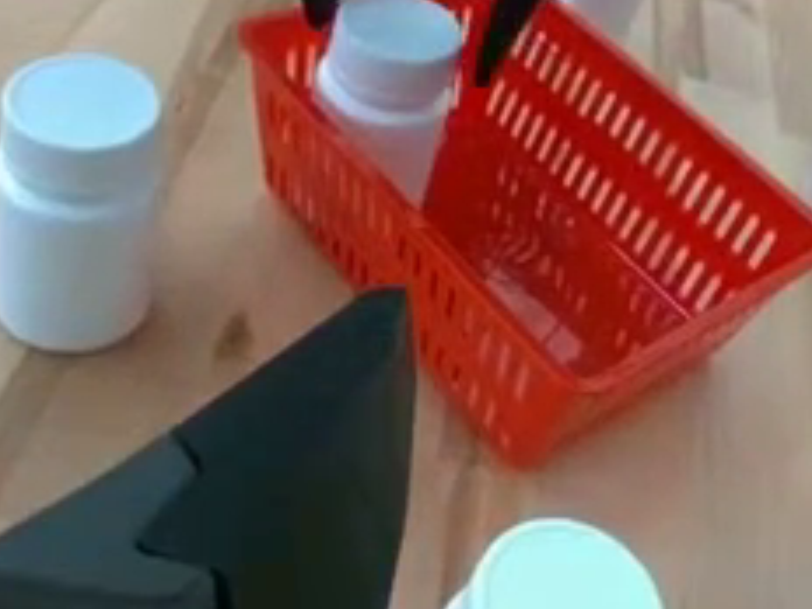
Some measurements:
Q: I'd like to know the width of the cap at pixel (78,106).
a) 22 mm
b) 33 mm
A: b
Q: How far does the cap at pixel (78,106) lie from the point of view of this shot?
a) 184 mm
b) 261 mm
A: b
